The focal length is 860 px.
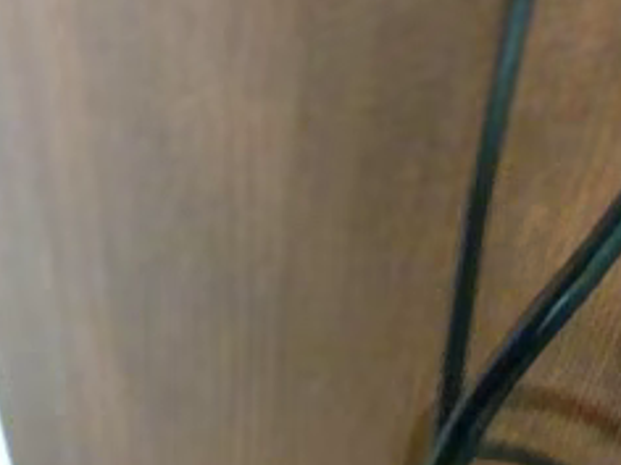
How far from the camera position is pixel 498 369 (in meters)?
0.242

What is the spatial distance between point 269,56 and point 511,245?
9.2cm

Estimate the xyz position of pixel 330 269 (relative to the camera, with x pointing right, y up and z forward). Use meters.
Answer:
(0.007, -0.012, 0.279)

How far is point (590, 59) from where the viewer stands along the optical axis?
0.179 meters

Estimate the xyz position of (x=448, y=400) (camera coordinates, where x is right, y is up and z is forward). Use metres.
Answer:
(0.044, -0.053, 0.264)

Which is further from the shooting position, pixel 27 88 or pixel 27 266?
pixel 27 266

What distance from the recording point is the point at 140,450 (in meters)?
0.464

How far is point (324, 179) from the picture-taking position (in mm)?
261

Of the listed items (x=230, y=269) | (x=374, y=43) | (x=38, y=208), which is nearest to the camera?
(x=374, y=43)

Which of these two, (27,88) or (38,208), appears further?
(38,208)

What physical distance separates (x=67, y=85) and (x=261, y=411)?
147 millimetres

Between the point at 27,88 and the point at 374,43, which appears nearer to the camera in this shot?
the point at 374,43

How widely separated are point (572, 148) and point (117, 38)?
177mm

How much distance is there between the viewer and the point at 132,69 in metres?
0.310

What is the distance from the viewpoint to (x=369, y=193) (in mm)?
249

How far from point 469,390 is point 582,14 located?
0.124m

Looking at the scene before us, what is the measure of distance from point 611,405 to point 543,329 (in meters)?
0.027

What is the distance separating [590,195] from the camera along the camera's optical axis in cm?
19.3

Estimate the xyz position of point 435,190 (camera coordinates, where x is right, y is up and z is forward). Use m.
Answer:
(0.034, 0.011, 0.229)

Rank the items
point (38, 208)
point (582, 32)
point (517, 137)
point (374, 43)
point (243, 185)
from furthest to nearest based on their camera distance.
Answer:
point (38, 208)
point (243, 185)
point (374, 43)
point (517, 137)
point (582, 32)

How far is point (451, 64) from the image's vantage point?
0.207 meters

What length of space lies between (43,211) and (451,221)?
241 millimetres

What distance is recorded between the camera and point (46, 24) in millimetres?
340
